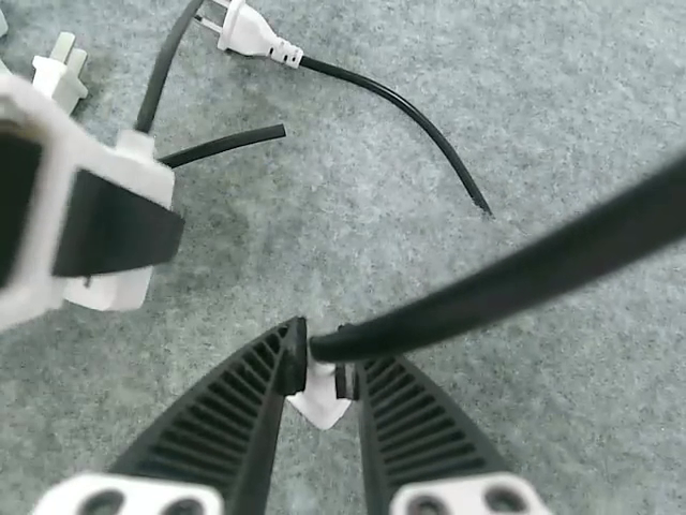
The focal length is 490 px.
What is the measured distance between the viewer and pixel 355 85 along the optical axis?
0.811 ft

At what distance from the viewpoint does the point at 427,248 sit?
0.735 feet

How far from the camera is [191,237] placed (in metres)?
0.209

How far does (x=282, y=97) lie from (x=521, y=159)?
0.124 m

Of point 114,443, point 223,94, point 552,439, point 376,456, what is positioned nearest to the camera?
point 376,456

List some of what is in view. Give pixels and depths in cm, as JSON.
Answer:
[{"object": "loose plug", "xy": [254, 32], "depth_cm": 23.9}, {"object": "carpet", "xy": [536, 107], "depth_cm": 26.1}]

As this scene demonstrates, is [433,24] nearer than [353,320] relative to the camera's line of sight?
No

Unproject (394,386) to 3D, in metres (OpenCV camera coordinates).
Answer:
(0.012, 0.028, 0.103)

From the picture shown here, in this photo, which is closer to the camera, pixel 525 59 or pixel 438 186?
pixel 438 186

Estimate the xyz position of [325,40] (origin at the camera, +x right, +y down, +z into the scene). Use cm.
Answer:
(-0.6, -11.0, 25.3)

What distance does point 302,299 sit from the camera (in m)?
0.207

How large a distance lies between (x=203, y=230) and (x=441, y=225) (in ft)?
0.356

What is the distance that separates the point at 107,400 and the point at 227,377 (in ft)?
0.342

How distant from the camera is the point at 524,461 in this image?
7.84 inches

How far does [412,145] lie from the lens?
0.241 meters

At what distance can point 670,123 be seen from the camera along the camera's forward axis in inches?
10.69

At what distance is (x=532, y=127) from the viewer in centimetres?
25.6

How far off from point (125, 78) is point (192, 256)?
94 millimetres
